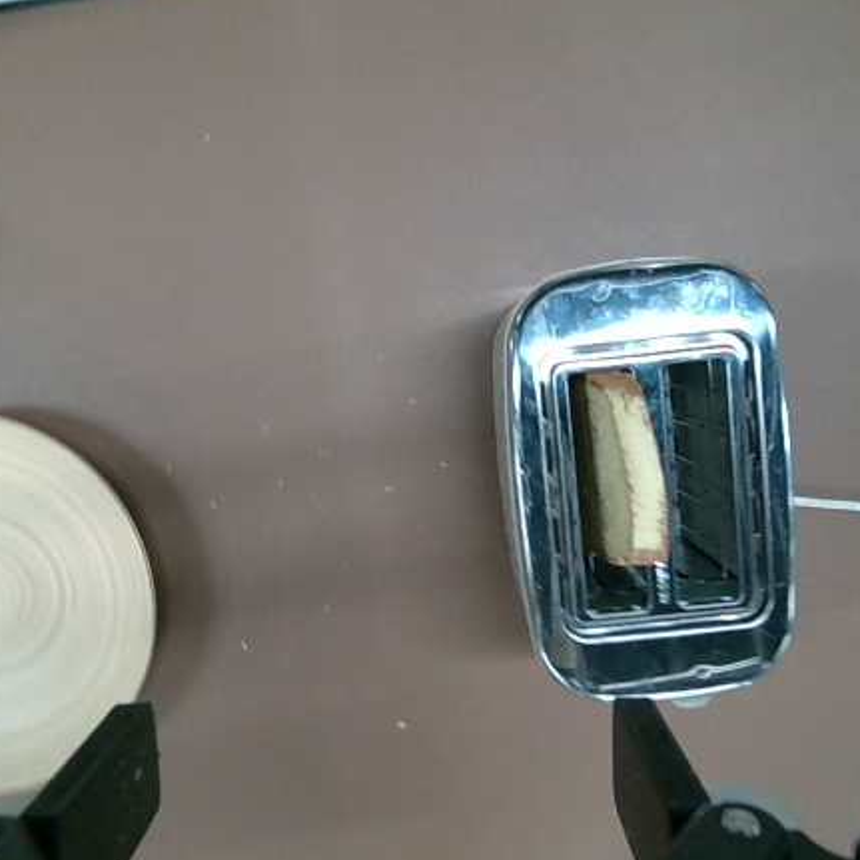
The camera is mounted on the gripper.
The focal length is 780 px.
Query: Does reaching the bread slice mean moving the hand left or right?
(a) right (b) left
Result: a
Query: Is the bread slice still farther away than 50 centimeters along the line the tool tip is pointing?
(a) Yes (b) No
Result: b
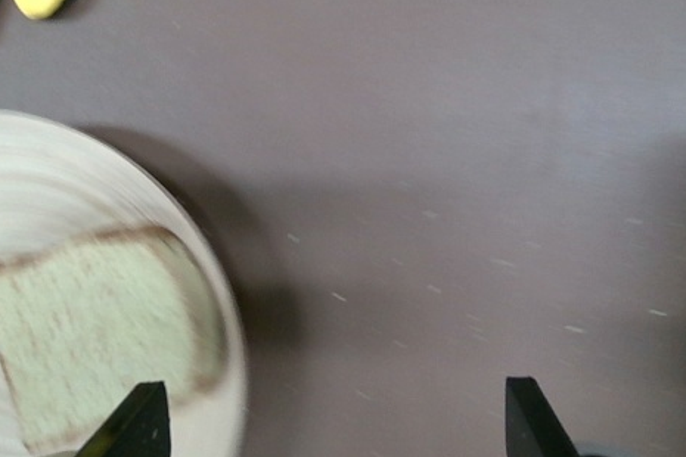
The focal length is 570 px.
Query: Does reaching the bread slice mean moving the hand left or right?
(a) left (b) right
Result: a
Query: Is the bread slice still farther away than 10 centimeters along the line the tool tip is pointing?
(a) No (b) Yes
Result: b
